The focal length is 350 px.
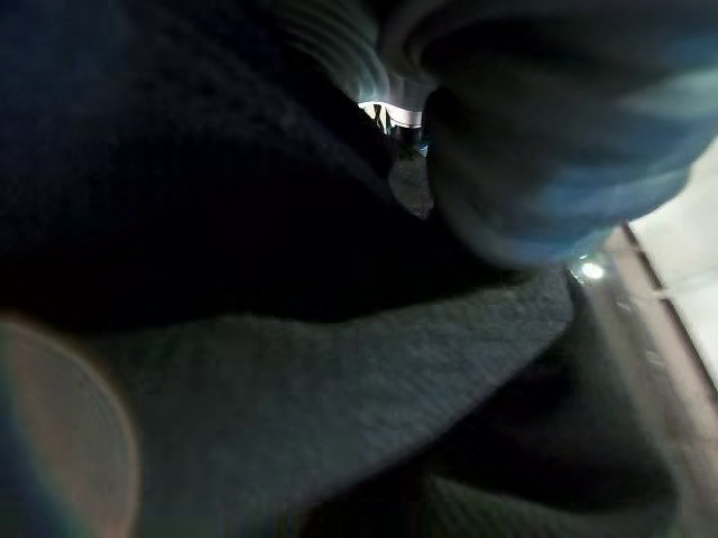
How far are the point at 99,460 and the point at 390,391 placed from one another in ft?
0.170

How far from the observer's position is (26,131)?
77 mm

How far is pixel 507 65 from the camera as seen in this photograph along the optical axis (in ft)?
0.165

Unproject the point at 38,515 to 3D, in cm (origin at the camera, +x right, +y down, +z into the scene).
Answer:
(-5.1, 3.5, 5.3)

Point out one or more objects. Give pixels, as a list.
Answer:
- dark fabric [282, 380]

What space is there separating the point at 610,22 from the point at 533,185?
0.024 meters

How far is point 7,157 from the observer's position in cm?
7.4

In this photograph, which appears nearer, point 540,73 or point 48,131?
point 540,73

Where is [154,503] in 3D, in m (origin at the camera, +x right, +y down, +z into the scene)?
(-0.037, 0.037, 0.060)

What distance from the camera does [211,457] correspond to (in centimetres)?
4.7

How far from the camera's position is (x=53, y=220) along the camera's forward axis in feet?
0.258

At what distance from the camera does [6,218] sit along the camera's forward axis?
2.90 inches

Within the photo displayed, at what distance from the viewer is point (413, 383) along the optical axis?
0.085 meters

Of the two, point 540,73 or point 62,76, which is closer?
point 540,73

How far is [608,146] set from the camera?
0.052 m

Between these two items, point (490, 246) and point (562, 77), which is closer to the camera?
point (562, 77)

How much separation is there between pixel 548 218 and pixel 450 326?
0.027 meters
